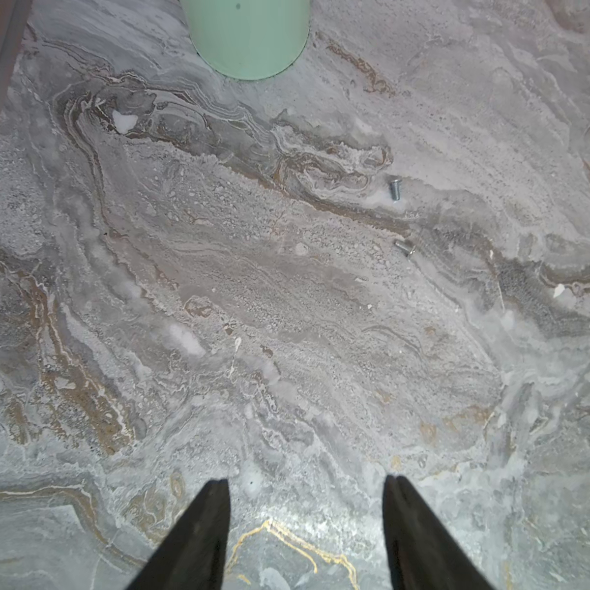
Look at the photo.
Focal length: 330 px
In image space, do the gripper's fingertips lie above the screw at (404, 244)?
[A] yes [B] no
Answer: B
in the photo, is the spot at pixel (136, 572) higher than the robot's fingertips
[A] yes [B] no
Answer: B
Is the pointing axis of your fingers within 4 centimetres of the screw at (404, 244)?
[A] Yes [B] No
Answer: B
